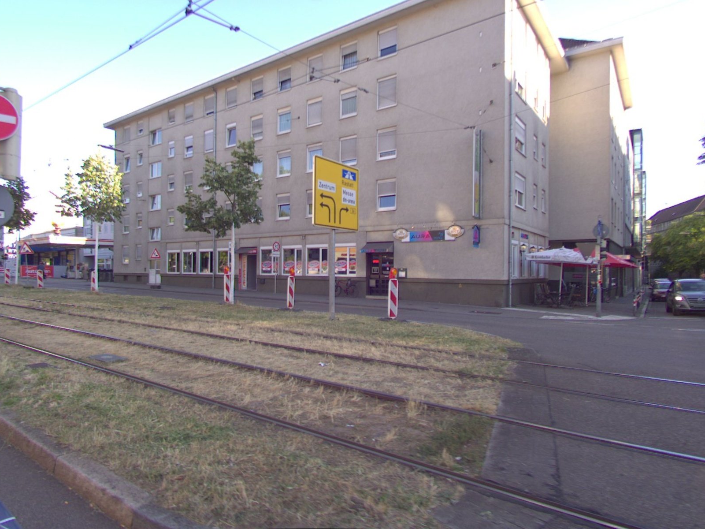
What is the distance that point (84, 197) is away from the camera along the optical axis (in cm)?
2015

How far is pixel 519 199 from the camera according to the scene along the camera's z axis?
77.7 ft

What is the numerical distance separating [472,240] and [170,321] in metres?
14.2

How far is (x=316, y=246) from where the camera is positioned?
26.3m

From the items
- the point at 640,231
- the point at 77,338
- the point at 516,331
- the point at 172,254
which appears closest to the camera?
the point at 77,338

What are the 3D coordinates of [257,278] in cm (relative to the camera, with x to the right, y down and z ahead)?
(-637, 89, 2901)

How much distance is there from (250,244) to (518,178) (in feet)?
55.6

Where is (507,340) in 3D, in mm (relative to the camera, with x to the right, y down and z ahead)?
(3153, 1513, 9273)

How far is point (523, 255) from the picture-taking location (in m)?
24.0

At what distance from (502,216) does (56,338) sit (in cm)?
1775

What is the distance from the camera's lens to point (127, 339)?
9.18 meters

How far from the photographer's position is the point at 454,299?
21.6 meters

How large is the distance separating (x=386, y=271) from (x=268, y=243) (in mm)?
8803

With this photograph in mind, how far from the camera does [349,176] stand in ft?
41.0

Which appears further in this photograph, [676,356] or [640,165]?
[640,165]

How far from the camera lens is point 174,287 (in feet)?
112

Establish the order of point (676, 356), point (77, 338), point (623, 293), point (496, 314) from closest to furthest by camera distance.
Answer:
1. point (676, 356)
2. point (77, 338)
3. point (496, 314)
4. point (623, 293)

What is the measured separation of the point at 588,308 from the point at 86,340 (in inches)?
924

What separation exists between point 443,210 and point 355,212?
10.3 metres

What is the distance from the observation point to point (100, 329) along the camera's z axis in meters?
10.4

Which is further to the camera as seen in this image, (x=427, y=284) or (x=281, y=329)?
(x=427, y=284)

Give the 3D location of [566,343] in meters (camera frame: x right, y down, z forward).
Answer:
(4.68, 1.67, 10.05)

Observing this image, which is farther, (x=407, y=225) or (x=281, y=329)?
(x=407, y=225)
